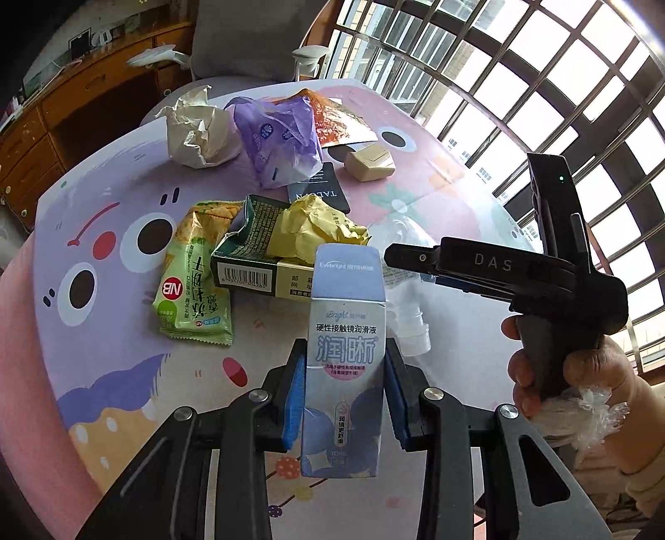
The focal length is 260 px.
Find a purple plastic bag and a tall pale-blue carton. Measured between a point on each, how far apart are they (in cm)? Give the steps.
Purple plastic bag: at (279, 141), depth ≈ 23.2 cm
Tall pale-blue carton: at (343, 365), depth ≈ 10.3 cm
Offset in the image plane ≈ 19.2 cm
Depth offset = 23.2 - 10.3 = 12.9 cm
Distance = sqrt(offset in the image plane^2 + depth offset^2) = sqrt(19.2^2 + 12.9^2) = 23.1 cm
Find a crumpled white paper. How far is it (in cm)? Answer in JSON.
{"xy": [199, 133], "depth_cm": 21.6}
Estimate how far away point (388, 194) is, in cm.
32.1
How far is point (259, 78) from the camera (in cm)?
73.0
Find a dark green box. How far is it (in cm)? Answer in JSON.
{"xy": [249, 266], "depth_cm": 17.5}
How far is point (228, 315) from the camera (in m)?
0.20
